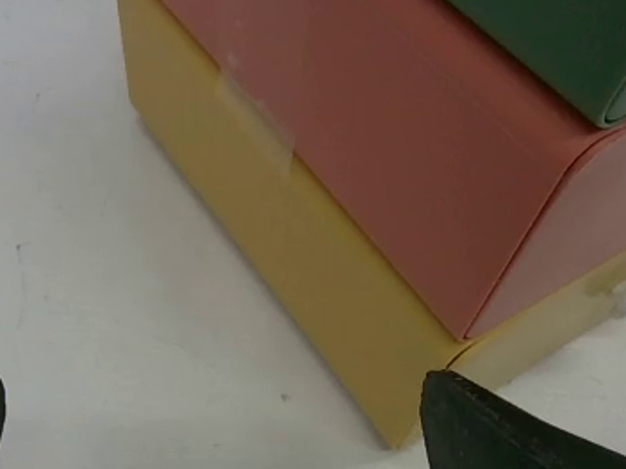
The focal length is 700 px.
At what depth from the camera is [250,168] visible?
24.3 cm

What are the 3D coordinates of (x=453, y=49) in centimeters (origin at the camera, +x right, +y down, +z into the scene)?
(2.8, -3.7, 14.9)

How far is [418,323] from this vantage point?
19.3cm

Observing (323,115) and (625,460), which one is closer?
(625,460)

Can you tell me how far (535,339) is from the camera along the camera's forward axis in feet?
0.75

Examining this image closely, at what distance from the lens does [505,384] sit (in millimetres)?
256

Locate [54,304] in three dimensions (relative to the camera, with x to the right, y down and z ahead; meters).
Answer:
(-0.099, 0.026, 0.257)

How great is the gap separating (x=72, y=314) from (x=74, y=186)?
0.07 meters

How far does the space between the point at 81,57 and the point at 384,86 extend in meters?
0.23

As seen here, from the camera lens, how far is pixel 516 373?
0.832 ft

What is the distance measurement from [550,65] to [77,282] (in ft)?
0.63

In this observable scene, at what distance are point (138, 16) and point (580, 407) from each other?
218 millimetres

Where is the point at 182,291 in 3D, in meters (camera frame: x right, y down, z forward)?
(-0.051, 0.022, 0.267)

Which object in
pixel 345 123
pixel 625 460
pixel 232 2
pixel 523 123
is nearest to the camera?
pixel 625 460

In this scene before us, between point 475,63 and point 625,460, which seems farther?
point 475,63

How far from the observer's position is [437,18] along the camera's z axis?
0.495 ft

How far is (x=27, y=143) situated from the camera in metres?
0.31

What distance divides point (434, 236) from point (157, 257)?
0.14m

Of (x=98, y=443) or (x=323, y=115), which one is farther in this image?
(x=98, y=443)

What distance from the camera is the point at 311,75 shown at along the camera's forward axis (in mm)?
191

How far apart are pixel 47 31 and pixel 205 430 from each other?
0.24 metres

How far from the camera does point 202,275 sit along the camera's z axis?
0.897ft

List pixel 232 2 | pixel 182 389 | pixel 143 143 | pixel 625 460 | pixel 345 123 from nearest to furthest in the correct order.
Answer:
pixel 625 460 → pixel 345 123 → pixel 232 2 → pixel 182 389 → pixel 143 143
